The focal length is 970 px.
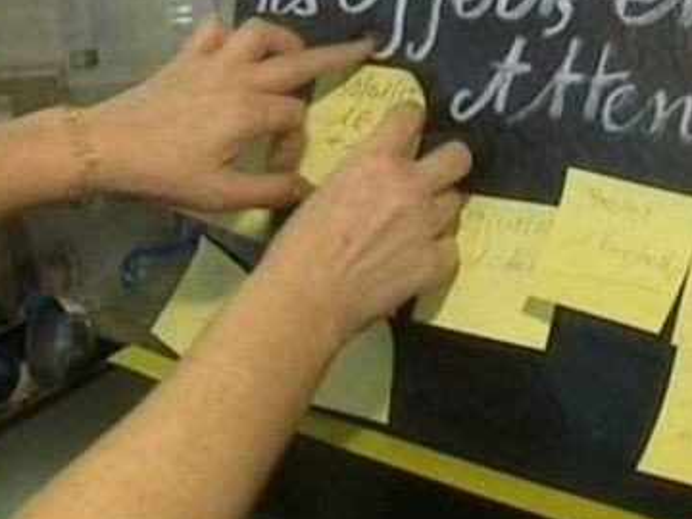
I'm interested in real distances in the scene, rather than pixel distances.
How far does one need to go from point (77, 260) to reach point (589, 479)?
788 mm

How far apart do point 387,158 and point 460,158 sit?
2.2 inches

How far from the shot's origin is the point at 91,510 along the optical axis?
0.42 m

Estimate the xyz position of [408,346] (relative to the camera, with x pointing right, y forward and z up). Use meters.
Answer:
(0.04, 0.65, -0.06)

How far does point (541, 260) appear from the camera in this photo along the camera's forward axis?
58 cm

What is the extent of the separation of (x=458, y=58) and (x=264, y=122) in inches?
5.2

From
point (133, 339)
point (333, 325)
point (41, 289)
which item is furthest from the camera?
point (41, 289)

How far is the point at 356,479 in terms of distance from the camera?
66cm

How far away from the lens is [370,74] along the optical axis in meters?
0.64

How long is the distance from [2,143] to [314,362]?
30 cm

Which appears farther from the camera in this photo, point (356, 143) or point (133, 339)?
point (133, 339)

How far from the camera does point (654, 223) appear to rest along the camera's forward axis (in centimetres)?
55

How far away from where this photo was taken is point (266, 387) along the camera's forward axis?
1.52 ft

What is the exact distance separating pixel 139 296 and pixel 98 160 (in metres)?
0.43

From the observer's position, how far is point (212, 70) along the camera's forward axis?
63 centimetres

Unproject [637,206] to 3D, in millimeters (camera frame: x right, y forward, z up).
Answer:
(167, 552, 30)

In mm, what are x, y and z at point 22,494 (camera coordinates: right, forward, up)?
(-220, 671, -159)

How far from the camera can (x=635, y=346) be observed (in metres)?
0.56

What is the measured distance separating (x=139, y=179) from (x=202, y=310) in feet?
0.47

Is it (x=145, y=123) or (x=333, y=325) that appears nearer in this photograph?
(x=333, y=325)

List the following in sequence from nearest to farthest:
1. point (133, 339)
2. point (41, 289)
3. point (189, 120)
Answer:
point (189, 120) < point (133, 339) < point (41, 289)

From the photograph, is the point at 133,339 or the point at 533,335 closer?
the point at 533,335

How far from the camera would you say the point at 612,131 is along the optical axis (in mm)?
561
